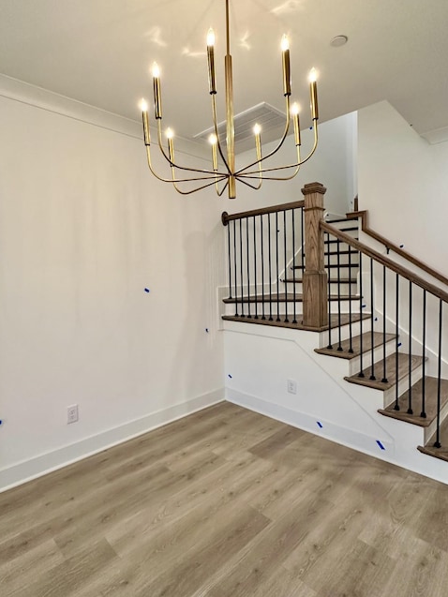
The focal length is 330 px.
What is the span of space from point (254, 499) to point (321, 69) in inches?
107

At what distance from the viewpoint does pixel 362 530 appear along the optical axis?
1860mm

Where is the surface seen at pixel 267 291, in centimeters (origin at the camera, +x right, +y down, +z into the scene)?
(52, -11, 413)

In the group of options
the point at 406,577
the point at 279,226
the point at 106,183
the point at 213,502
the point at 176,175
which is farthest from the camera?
the point at 279,226

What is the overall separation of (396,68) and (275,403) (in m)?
2.74

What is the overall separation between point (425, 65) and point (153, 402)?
3175 mm

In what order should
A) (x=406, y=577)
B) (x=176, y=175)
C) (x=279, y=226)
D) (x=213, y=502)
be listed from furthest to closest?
(x=279, y=226)
(x=176, y=175)
(x=213, y=502)
(x=406, y=577)

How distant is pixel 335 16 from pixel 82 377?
273 centimetres

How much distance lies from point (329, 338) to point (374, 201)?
1.76 m

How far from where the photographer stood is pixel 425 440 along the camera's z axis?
7.78 feet

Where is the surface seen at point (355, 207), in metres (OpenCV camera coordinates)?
(1.84, -1.30, 4.73)

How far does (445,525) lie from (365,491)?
397mm

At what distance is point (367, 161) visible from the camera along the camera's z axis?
12.0 feet

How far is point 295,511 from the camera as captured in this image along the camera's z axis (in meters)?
1.99

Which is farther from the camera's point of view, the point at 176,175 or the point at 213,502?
the point at 176,175

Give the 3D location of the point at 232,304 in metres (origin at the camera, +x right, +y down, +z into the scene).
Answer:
(0.08, 0.05, 3.59)

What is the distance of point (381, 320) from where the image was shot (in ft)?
11.8

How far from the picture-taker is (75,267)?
2387 mm

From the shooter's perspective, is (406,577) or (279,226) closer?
(406,577)

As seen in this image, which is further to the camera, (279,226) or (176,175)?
(279,226)

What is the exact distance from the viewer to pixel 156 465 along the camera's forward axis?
2431 mm

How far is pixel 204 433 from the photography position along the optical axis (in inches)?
114

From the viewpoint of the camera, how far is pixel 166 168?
2975 mm
